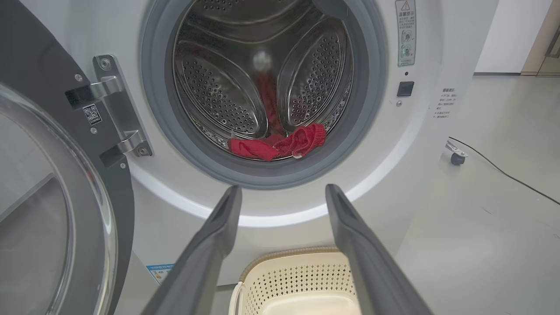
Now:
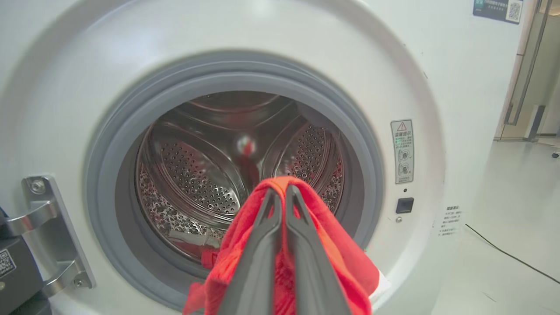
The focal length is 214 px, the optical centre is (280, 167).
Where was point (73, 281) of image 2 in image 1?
[138, 149]
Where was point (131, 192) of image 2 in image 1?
[172, 82]
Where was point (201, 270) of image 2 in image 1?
[233, 150]
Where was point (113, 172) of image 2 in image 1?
[160, 54]
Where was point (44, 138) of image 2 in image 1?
[108, 19]
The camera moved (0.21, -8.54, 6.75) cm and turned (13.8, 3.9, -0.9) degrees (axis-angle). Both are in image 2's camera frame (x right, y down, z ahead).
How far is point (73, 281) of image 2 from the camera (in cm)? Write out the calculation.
Same point in image 1: (138, 149)
Lens distortion: too large to triangulate
Estimated depth: about 22.7 cm
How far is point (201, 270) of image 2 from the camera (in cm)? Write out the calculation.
Same point in image 1: (233, 150)
Lens distortion: small
With the camera's turn undone = (233, 150) rotated by (-13.8, -3.9, 0.9) degrees = (217, 201)
Shift in y = 201 - 270 = -69 px
Pixels from centre = 201 - 167 = 34 px
Depth = (focal length * move down - pixels from centre * move ahead) / shift = (214 * (-8.54) - 34 * 6.75) / (-69) = (-1827.56 - 229.5) / (-69) = -2057.06 / (-69) = 29.8 cm
